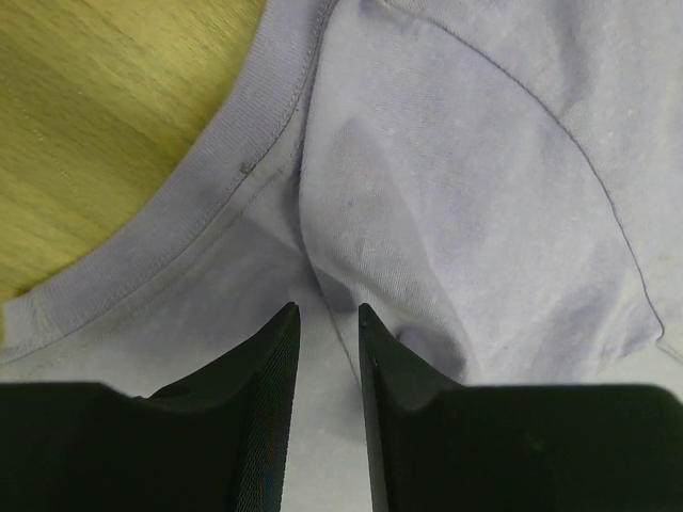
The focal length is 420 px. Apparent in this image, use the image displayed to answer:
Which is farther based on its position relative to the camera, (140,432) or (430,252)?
(430,252)

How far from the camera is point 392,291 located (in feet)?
0.499

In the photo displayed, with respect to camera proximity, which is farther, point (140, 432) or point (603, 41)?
point (603, 41)

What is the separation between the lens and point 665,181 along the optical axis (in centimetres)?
17.9

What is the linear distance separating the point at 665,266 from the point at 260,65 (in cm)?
20.5

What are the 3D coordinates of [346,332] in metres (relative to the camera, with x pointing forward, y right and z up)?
(0.164, 0.001, -0.028)

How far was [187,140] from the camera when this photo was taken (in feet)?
0.422

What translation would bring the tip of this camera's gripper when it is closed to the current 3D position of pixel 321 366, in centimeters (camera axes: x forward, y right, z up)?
(1.7, -0.3, -2.3)

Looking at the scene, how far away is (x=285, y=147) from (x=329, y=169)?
16mm

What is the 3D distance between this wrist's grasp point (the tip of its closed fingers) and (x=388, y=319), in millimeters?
28

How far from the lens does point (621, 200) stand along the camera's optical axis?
0.175m

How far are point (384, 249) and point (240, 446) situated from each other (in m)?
0.092

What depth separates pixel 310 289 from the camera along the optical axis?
0.155 meters

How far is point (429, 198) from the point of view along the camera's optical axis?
0.506ft

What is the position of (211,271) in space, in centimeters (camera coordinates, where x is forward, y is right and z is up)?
(14.3, -4.5, -0.4)

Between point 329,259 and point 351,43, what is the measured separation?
7.0cm

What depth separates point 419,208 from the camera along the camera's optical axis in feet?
0.507

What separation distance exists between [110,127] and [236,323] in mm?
75

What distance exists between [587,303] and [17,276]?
0.222m

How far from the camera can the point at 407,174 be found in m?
0.149

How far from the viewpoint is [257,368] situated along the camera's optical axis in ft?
0.288

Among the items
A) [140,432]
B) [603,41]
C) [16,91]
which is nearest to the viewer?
[140,432]

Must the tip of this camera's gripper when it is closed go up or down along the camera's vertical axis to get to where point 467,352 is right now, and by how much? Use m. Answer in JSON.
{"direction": "down", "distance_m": 0.020}

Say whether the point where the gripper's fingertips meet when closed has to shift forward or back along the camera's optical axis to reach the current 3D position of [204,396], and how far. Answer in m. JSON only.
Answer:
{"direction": "back", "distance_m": 0.079}

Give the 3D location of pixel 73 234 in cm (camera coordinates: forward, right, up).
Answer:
(12.7, -8.3, 0.8)

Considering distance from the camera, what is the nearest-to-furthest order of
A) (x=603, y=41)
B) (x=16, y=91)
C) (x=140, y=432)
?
(x=140, y=432)
(x=16, y=91)
(x=603, y=41)

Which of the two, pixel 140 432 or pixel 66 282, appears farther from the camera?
pixel 66 282
